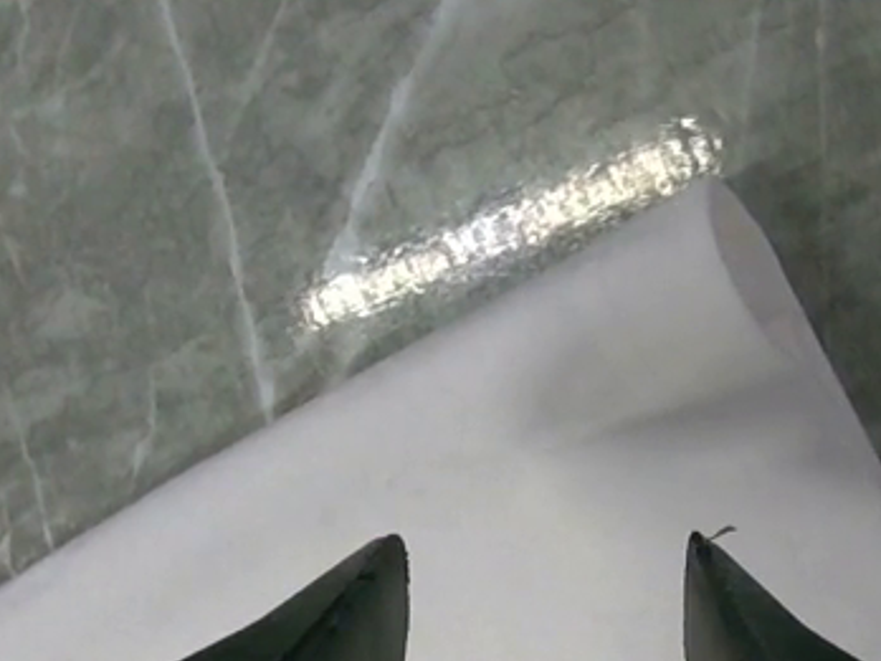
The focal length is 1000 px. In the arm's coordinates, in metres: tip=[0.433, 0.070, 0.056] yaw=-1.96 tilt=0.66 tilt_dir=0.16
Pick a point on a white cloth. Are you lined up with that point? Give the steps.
White cloth: pixel (639, 398)
Going straight down, the gripper lands at: (631, 480)
Error right in the picture: about 0.004 m
Error up in the picture: about 0.017 m
Picture right, in the arm's axes = (cos(yaw), sin(yaw)) = (cos(-1.96), sin(-1.96)) = (-0.379, -0.925)
Picture up, in the arm's axes = (-sin(yaw), cos(yaw)) = (0.925, -0.379)
Move = error right * picture right + error up * picture up = 0.004 * (-0.379, -0.925) + 0.017 * (0.925, -0.379) = (0.014, -0.010) m
Goal = tip + move = (0.433, 0.070) + (0.014, -0.010) = (0.447, 0.060) m
Length of the move = sqrt(0.014^2 + (-0.010)^2) = 0.017 m
Lined up (within 0.02 m)? 0.017 < 0.02, so yes
